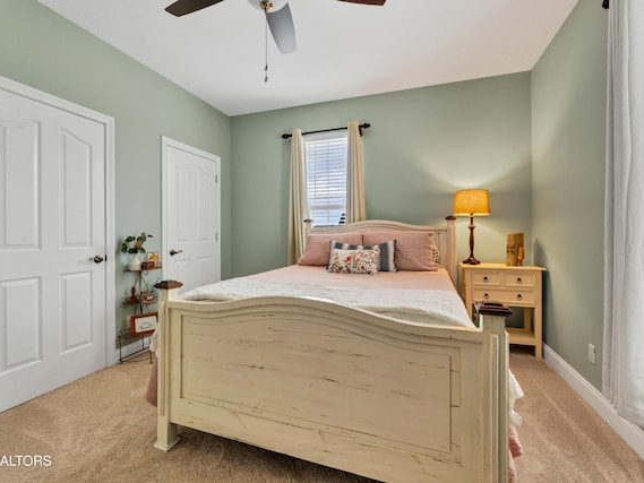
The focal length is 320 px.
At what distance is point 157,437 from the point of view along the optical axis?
1567mm

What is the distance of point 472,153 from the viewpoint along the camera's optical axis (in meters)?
3.28

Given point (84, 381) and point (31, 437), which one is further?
point (84, 381)

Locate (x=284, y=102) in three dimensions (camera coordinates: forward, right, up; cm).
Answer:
(373, -44, 164)

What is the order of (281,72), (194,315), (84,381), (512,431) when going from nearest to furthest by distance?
(512,431) < (194,315) < (84,381) < (281,72)

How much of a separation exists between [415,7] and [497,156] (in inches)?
66.2

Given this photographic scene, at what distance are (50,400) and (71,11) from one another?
8.59 ft

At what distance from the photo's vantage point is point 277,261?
398 cm

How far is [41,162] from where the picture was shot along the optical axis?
6.73 ft

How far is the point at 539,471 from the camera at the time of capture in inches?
56.8

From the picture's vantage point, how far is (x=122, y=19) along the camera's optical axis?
2238 mm

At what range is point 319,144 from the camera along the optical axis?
3.78 meters

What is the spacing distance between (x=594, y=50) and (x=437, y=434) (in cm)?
236

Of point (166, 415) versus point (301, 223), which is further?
point (301, 223)

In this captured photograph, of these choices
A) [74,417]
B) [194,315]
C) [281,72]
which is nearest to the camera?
[194,315]

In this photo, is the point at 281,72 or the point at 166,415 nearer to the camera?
the point at 166,415

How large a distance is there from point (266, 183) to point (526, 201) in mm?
2847

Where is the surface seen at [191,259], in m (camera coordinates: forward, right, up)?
(3.47, -1.45, -0.20)

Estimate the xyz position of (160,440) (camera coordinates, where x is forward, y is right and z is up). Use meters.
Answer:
(1.53, -0.80, -0.98)

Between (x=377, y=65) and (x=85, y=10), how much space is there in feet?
7.49

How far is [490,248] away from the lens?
324 centimetres

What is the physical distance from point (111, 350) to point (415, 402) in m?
2.52

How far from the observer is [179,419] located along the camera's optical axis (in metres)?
1.51
